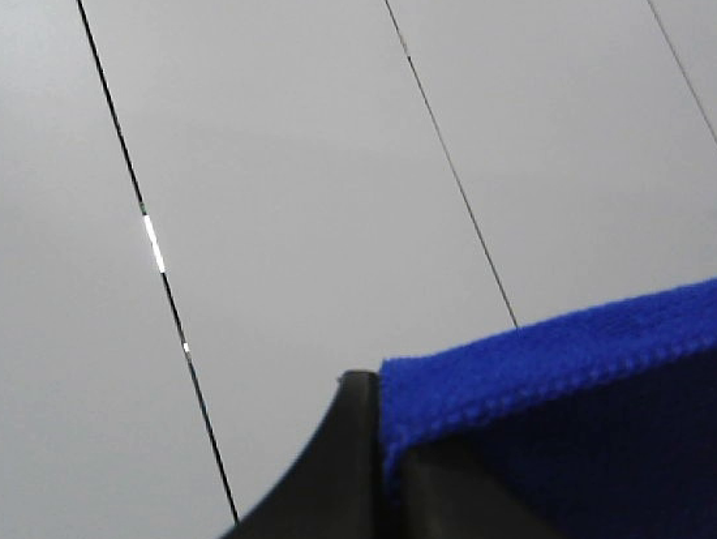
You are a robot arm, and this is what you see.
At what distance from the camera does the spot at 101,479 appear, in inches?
roughly 25.5 inches
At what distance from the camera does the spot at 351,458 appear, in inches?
roughly 3.4 inches
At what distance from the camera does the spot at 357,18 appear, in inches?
roughly 32.5 inches
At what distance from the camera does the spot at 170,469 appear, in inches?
roughly 26.1 inches
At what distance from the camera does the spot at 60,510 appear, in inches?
roughly 25.0 inches
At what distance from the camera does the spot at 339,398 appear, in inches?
roughly 4.1 inches
